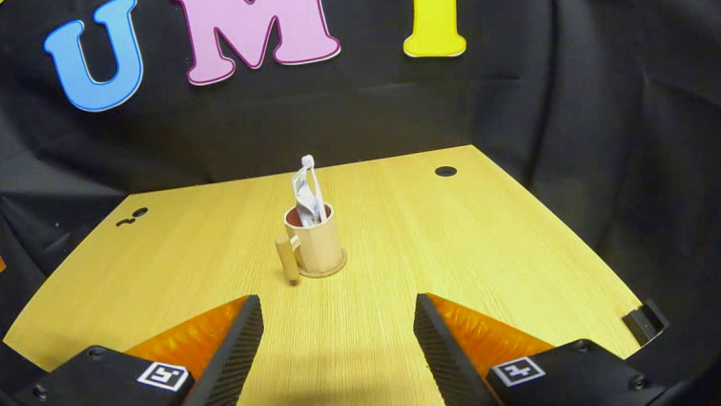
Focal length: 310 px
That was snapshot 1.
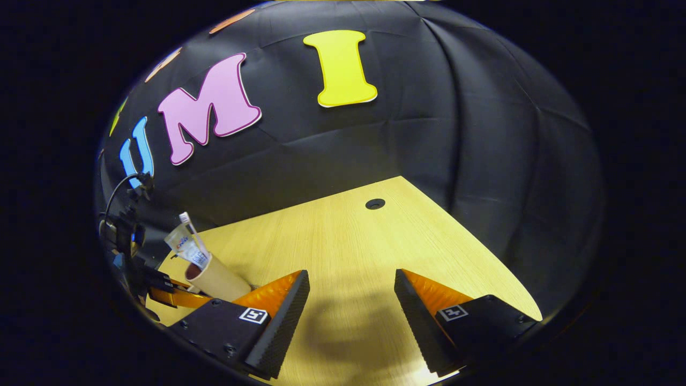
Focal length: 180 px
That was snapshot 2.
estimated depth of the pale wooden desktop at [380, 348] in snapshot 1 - 34.9 centimetres
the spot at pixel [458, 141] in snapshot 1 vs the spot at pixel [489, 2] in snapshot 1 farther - the spot at pixel [458, 141] in snapshot 1
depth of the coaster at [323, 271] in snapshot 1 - 48.6 centimetres
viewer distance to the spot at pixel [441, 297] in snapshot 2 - 8.4 centimetres
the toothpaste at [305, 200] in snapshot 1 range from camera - 45.8 centimetres
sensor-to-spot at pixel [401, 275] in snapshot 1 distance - 46.3 centimetres
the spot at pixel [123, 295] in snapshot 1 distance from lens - 43.3 centimetres
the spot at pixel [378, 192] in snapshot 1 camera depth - 70.3 centimetres
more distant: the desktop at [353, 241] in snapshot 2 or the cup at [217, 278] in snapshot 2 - the desktop
